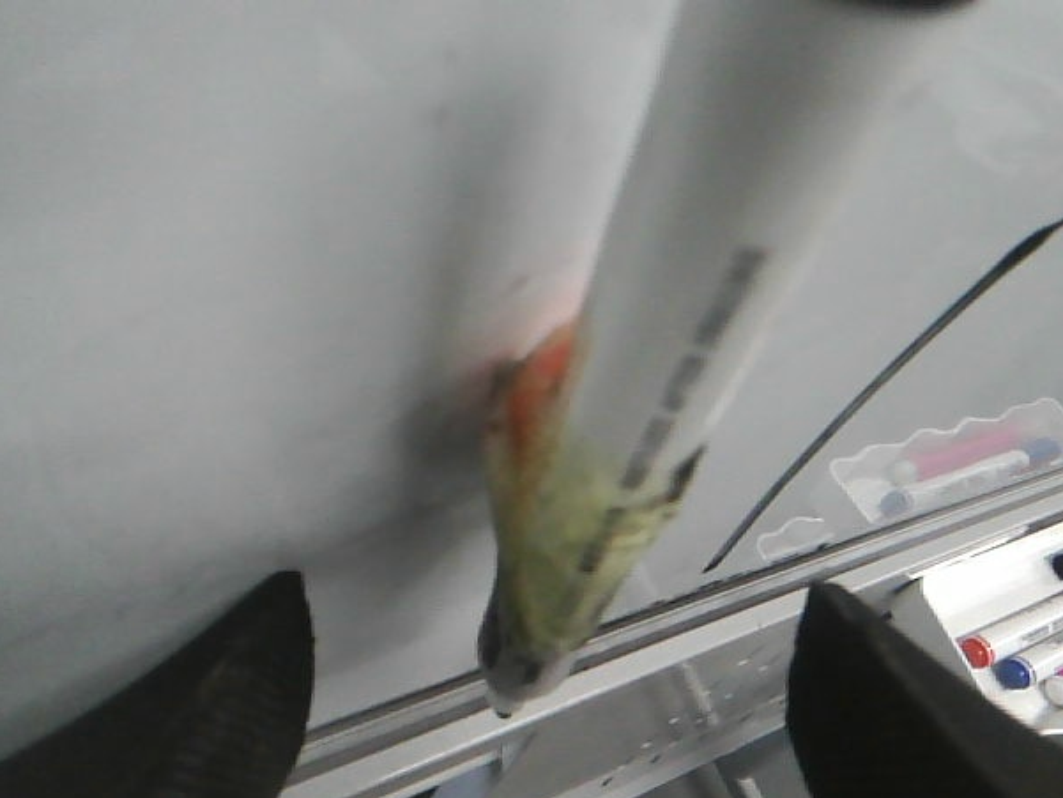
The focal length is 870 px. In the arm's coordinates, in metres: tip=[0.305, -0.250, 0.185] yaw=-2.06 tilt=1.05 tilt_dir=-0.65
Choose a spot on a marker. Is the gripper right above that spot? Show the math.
Marker: at (1053, 614)
Where the gripper would land: (553, 637)
Error right in the picture ≈ 0.342 m
Error up in the picture ≈ 0.148 m
Picture right, in the arm's axes = (cos(yaw), sin(yaw)) = (cos(-2.06), sin(-2.06)) = (-0.470, -0.883)
Picture up, in the arm's axes = (-sin(yaw), cos(yaw)) = (0.883, -0.470)
Move = error right × picture right + error up × picture up = 0.342 × (-0.470, -0.883) + 0.148 × (0.883, -0.470) = (-0.030, -0.372) m
New position = tip + move = (0.305, -0.250) + (-0.030, -0.372) = (0.275, -0.622) m
Distance to move = √((-0.030)² + (-0.372)²) = 0.373 m
Lined up (within 0.02 m)? 0.373 ≥ 0.02, so no
